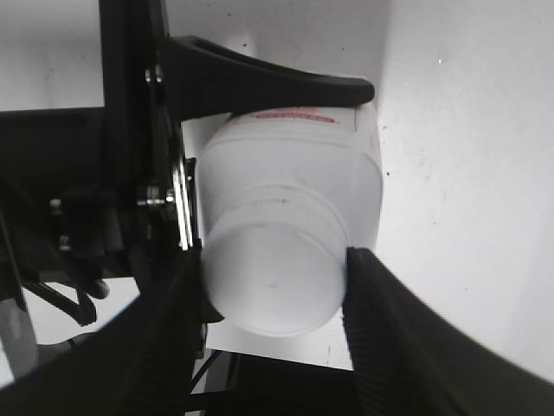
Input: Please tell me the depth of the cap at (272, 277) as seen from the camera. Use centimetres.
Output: about 10.4 cm
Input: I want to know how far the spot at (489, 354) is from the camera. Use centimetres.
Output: about 7.2 cm
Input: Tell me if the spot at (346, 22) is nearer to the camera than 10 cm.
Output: no
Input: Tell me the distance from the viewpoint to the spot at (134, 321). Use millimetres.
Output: about 82 mm
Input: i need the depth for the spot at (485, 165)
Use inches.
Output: about 8.1 in
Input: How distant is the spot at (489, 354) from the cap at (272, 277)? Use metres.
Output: about 0.050 m
